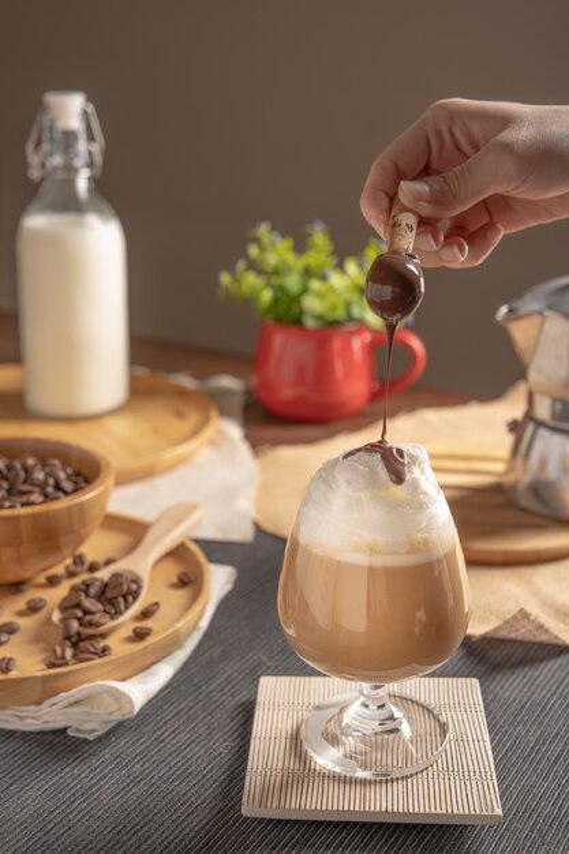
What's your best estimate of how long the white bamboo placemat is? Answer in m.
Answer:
0.114
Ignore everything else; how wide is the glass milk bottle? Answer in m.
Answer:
0.076
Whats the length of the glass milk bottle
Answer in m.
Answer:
0.231
